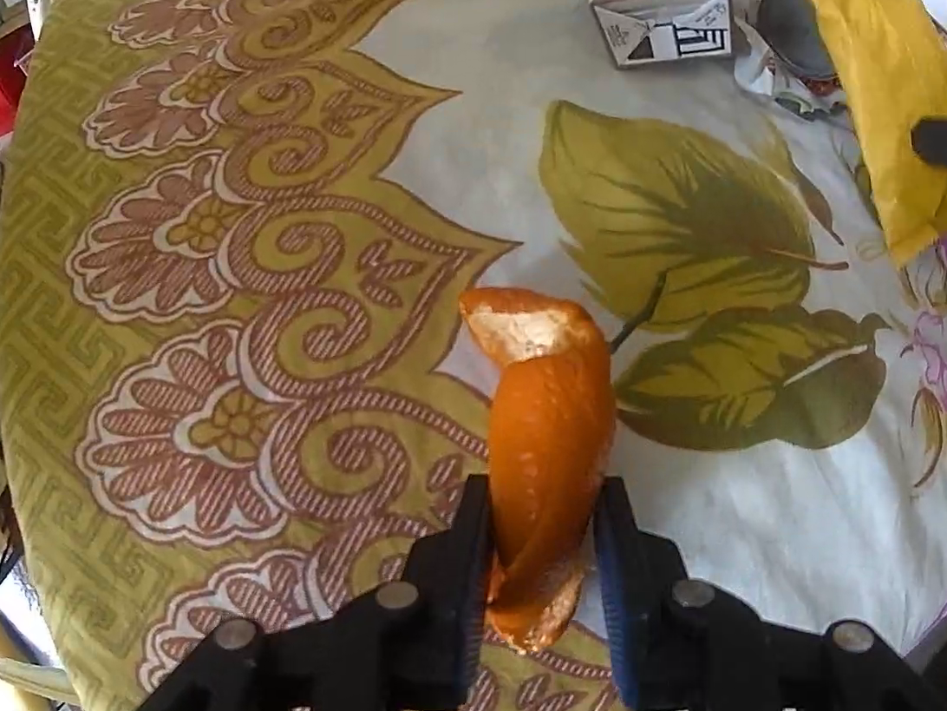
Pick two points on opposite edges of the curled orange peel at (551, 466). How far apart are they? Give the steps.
True size ≈ 2.4 cm
Edge pixels: (487, 471), (606, 462)
Size in pixels = sqrt((606 - 487)^2 + (471 - 462)^2) = 119 px
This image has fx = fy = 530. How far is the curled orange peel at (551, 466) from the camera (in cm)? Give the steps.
Depth = focal length * true size / size in pixels = 530 * 2.4 / 119 = 10.7 cm
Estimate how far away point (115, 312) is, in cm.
11.2
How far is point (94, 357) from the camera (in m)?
0.108
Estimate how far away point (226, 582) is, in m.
0.103
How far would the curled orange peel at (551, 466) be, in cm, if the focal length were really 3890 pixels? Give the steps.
Depth = focal length * true size / size in pixels = 3890 * 2.4 / 119 = 78.5 cm
